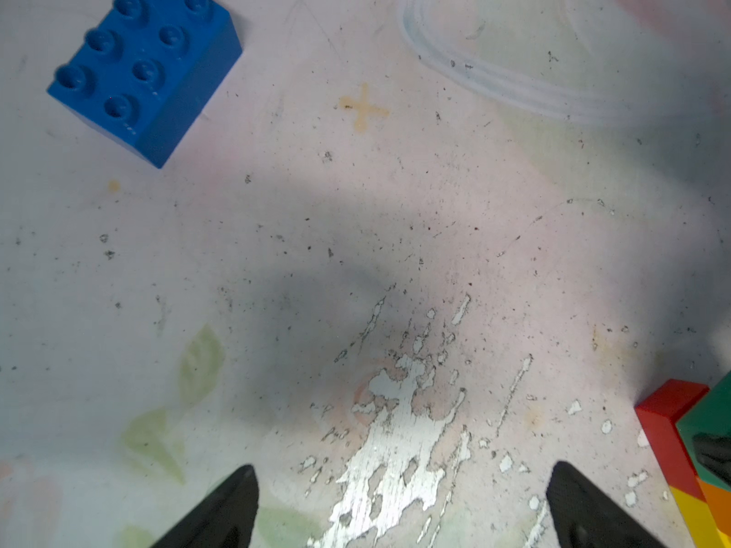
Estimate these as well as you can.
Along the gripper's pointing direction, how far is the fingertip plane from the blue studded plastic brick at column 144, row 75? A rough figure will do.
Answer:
Roughly 8 cm ahead of the tips.
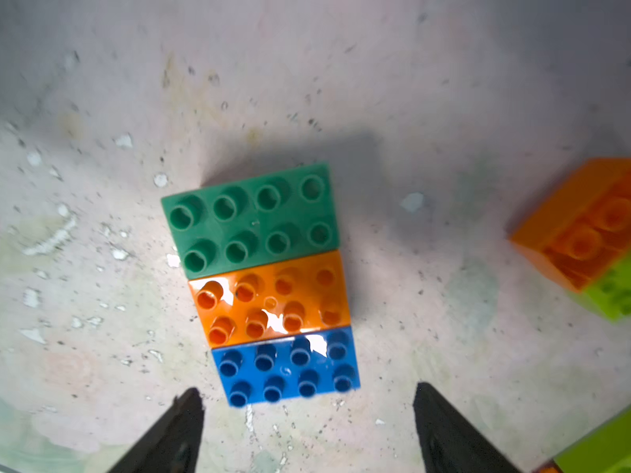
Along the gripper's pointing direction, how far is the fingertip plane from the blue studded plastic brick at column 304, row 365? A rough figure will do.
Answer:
Roughly 2 cm ahead of the tips.
